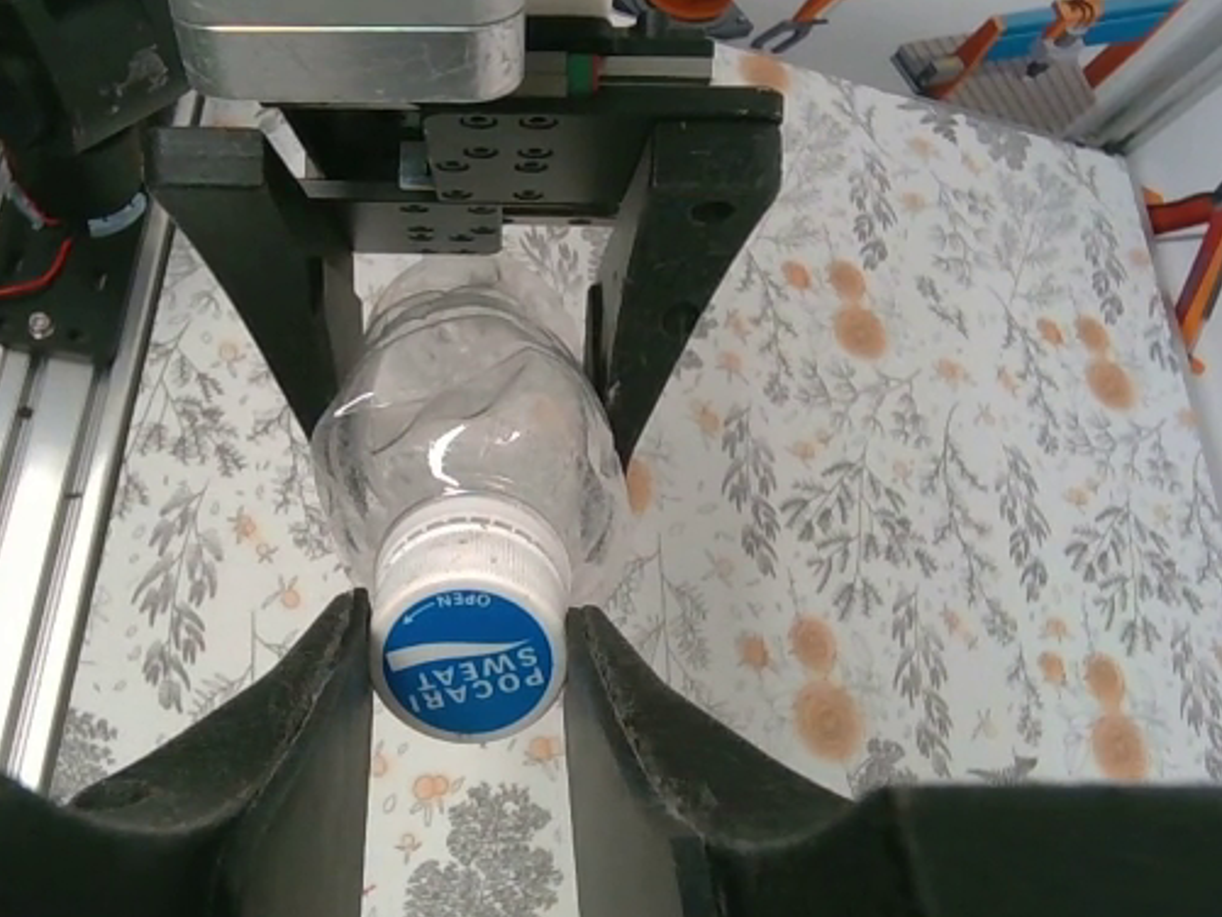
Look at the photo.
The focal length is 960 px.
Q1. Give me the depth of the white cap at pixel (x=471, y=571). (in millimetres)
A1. Depth: 134 mm.

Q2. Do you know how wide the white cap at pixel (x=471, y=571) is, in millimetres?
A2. Just about 27 mm.

